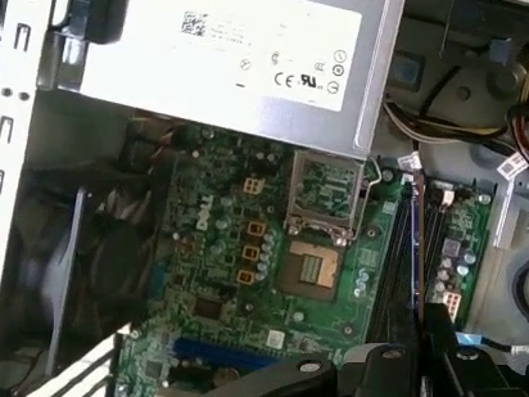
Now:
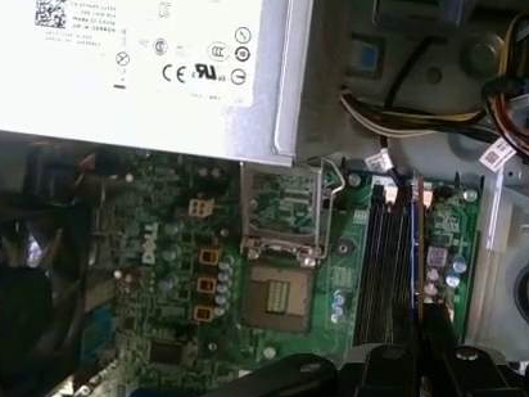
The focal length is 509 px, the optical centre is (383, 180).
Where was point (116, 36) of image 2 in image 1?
[242, 47]
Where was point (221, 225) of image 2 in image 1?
[268, 203]
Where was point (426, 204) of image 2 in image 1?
[447, 202]
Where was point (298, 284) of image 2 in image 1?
[329, 260]
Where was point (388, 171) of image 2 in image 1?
[416, 171]
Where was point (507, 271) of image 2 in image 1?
[509, 267]
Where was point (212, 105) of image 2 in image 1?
[310, 107]
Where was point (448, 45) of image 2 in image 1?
[479, 68]
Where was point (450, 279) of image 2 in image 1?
[460, 268]
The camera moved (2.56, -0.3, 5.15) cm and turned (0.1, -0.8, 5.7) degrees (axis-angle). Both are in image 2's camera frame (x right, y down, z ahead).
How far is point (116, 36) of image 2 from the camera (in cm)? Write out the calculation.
In image 1: (242, 47)
Lens distortion: small
Corrected for the turn = (242, 47) rotated by (-0.1, 0.8, -5.7) degrees = (237, 63)
Shift in x = 237 − 116 = 121 px
Pixels from centre = 237 − 383 = -146 px
Depth = (focal length × move right − pixels from centre × move ahead) / shift = (509 × 2.56 − (-146) × 5.15) / 121 = (1303.04 − (-751.9)) / 121 = 2054.94 / 121 = 17.0 cm
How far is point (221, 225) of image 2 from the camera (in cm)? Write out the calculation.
In image 1: (268, 203)
Lens distortion: small
Corrected for the turn = (268, 203) rotated by (-0.1, 0.8, -5.7) degrees = (278, 215)
Shift in x = 278 − 221 = 57 px
Pixels from centre = 278 − 383 = -105 px
Depth = (focal length × move right − pixels from centre × move ahead) / shift = (509 × 2.56 − (-105) × 5.15) / 57 = (1303.04 − (-540.75)) / 57 = 1843.79 / 57 = 32.3 cm
